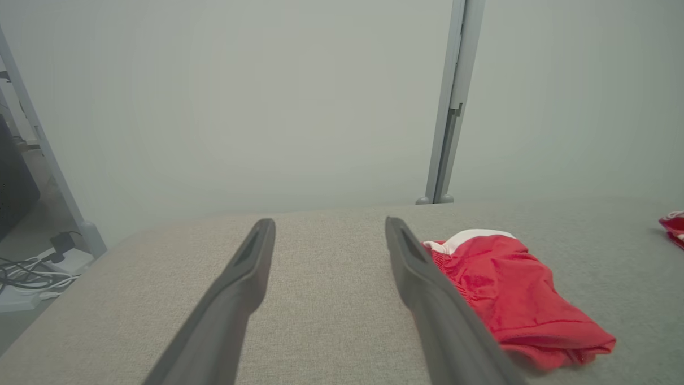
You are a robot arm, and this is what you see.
I want to know how far pixel column 474, row 278 is from the camera. I need it in inches.
10.6 inches
Which of the two, pixel column 500, row 372 or pixel column 420, row 74, is further from the camera?
pixel column 420, row 74
Distance of pixel column 462, row 118 from the lens in inches?
30.0 inches
